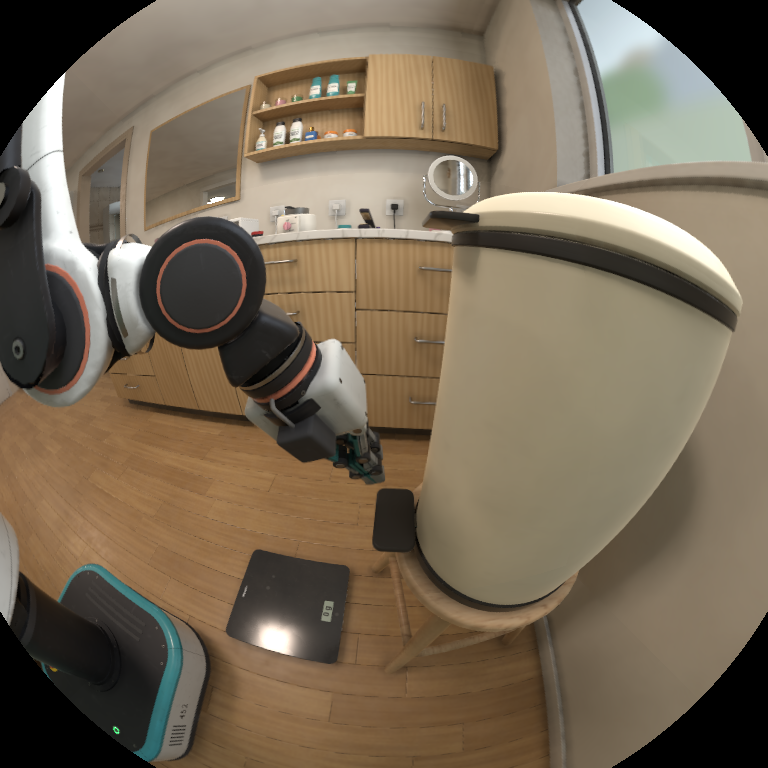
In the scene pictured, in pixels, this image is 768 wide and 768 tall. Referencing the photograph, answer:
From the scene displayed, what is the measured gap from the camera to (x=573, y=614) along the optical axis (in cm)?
33.4

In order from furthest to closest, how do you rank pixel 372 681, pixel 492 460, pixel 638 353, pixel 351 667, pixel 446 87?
pixel 446 87, pixel 351 667, pixel 372 681, pixel 492 460, pixel 638 353

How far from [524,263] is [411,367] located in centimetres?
86.9

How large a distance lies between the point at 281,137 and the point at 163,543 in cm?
177.2

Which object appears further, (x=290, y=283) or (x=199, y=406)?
(x=199, y=406)

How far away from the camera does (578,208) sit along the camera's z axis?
7.6 centimetres

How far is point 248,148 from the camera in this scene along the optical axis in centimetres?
82.6

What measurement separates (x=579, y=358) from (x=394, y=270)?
800 millimetres

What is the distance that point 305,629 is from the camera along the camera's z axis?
45.0 centimetres

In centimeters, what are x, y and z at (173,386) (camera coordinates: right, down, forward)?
(-107.9, 1.3, 108.5)

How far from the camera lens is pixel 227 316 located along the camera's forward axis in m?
0.117

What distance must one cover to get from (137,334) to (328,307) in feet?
2.711

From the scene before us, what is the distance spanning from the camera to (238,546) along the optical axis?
0.657 meters

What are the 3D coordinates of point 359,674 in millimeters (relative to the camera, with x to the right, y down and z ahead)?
(-58, 687, 365)

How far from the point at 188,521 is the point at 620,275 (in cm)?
113.6

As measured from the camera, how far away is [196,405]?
112.9 cm

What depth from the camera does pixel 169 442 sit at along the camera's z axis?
1027 mm

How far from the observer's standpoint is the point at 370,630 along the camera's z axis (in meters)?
0.480

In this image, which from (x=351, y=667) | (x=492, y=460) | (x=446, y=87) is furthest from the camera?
(x=446, y=87)

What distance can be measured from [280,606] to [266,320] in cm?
74.3

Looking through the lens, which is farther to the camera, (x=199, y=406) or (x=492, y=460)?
(x=199, y=406)

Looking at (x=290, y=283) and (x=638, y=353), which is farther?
(x=290, y=283)

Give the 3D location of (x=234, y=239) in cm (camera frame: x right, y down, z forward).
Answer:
(-7.1, -6.9, 10.1)
